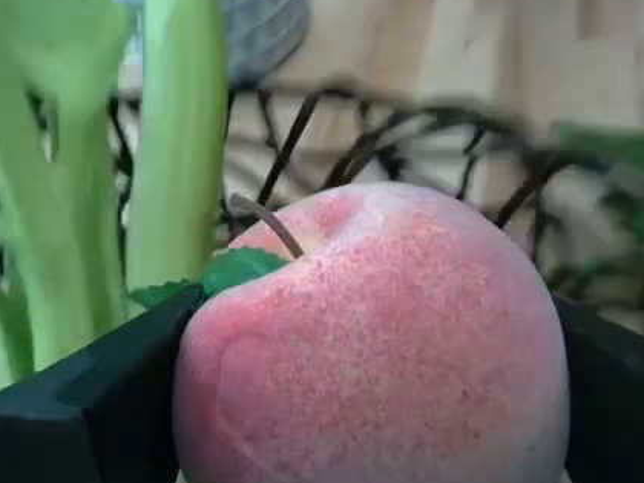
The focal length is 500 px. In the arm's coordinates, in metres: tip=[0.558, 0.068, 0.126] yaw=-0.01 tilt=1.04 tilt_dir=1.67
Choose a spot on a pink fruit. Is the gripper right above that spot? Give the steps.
Pink fruit: pixel (368, 347)
Where the gripper would land: (364, 309)
Offset right in the image ~ 0.003 m
Offset up in the image ~ -0.023 m
Image right, in the arm's axes = (cos(yaw), sin(yaw)) = (cos(-0.01), sin(-0.01)) = (1.000, -0.010)
Image up, in the arm's axes = (-sin(yaw), cos(yaw)) = (0.010, 1.000)
Move = offset right * image right + offset up * image up = 0.003 * (1.000, -0.010) + (-0.023) * (0.010, 1.000) = (0.003, -0.023) m
New position = tip + move = (0.558, 0.068) + (0.003, -0.023) = (0.561, 0.045) m
Distance to move = sqrt(0.003**2 + (-0.023)**2) = 0.023 m
Lined up (within 0.02 m)? 0.023 >= 0.02, so no
